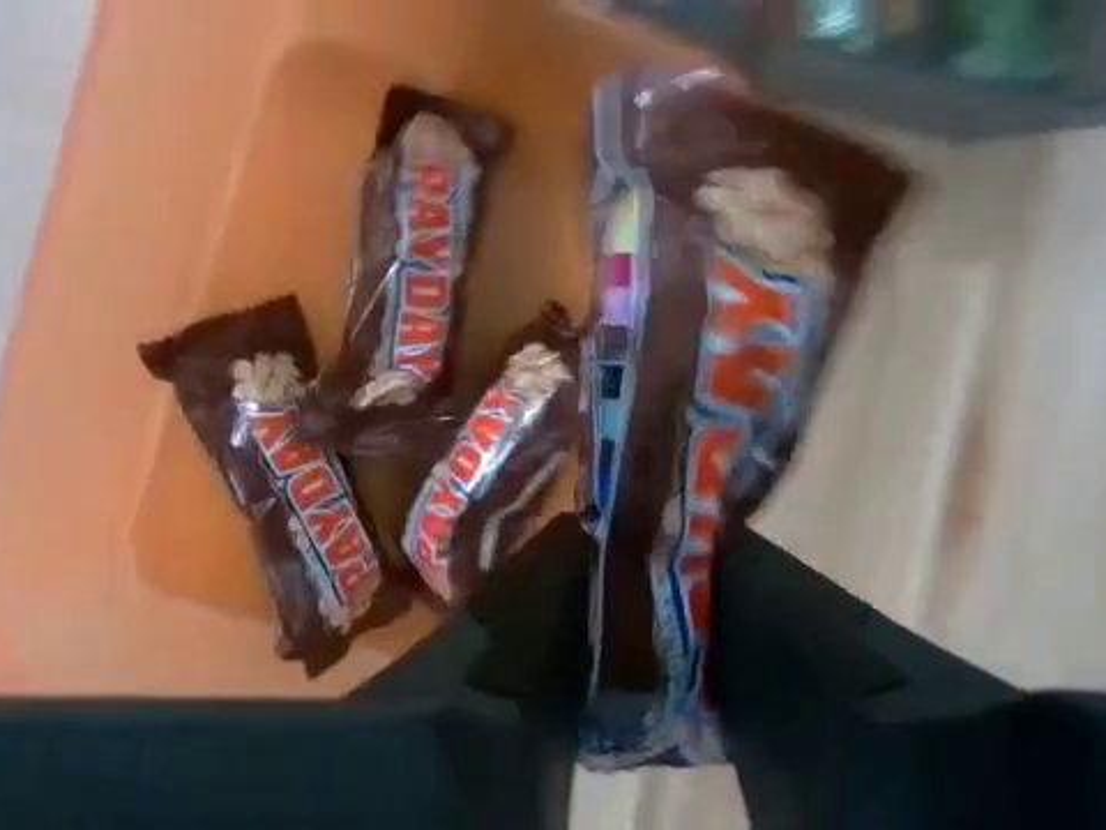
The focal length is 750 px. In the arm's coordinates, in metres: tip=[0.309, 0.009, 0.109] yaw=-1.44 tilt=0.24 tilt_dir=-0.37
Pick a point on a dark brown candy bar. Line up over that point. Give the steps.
Dark brown candy bar: pixel (699, 416)
Spot straight below the gripper: (652, 551)
Gap right in the image ≈ 0.002 m
Gap up in the image ≈ 0.023 m
Image right, in the arm's axes = (cos(yaw), sin(yaw)) = (cos(-1.44), sin(-1.44)) = (0.130, -0.991)
Image up, in the arm's axes = (-sin(yaw), cos(yaw)) = (0.991, 0.130)
Move = gap right × image right + gap up × image up = 0.002 × (0.130, -0.991) + 0.023 × (0.991, 0.130) = (0.023, 0.001) m
Goal = tip + move = (0.309, 0.009) + (0.023, 0.001) = (0.332, 0.010) m
Distance to move = √(0.023² + 0.001²) = 0.023 m
Lined up to begin with (within 0.02 m)? 0.023 ≥ 0.02, so no
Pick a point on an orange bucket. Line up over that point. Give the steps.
Orange bucket: pixel (84, 346)
Spot straight below the gripper: (652, 551)
Gap right in the image ≈ -0.139 m
Gap up in the image ≈ 0.026 m
Image right, in the arm's axes = (cos(yaw), sin(yaw)) = (cos(-1.44), sin(-1.44)) = (0.130, -0.991)
Image up, in the arm's axes = (-sin(yaw), cos(yaw)) = (0.991, 0.130)
Move = gap right × image right + gap up × image up = -0.139 × (0.130, -0.991) + 0.026 × (0.991, 0.130) = (0.008, 0.141) m
Goal = tip + move = (0.309, 0.009) + (0.008, 0.141) = (0.317, 0.150) m
Distance to move = √(0.008² + 0.141²) = 0.141 m
Lined up to begin with (within 0.02 m)? 0.141 ≥ 0.02, so no
